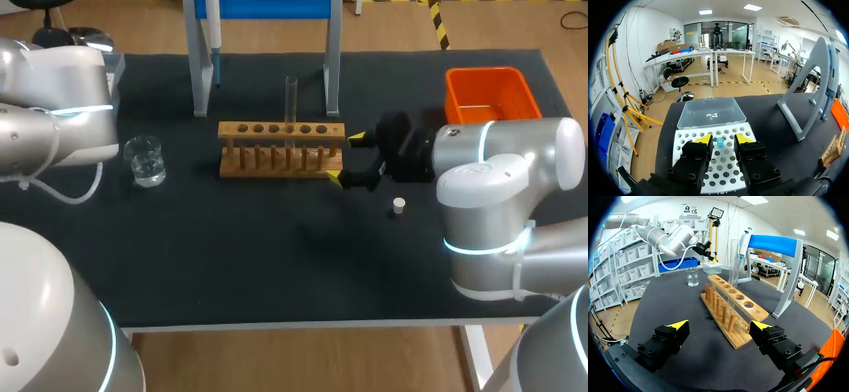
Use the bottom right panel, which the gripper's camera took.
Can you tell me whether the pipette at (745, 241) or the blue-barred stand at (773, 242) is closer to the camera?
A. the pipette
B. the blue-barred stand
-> B
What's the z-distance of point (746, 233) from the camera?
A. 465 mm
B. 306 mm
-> B
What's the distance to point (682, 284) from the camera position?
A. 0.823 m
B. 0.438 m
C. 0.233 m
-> B
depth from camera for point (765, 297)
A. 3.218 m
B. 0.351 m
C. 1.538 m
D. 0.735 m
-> B
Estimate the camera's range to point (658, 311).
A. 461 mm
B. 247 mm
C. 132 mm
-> B
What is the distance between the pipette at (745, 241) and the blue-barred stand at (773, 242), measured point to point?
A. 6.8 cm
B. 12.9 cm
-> B
